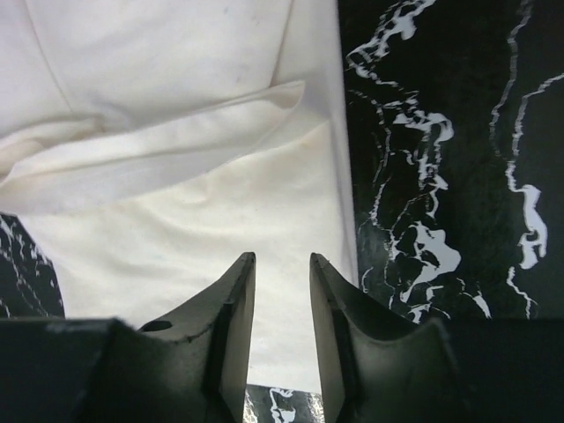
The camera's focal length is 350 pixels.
If you stretched a string from the cloth at 176,202 straight to point 367,137, how long would it be?
Approximately 125mm.

How far away does point 428,265 sit from the point where this was shot?
Approximately 218mm.

Hey, which is nearer the camera, point 321,287 or point 225,186?
Point 321,287.

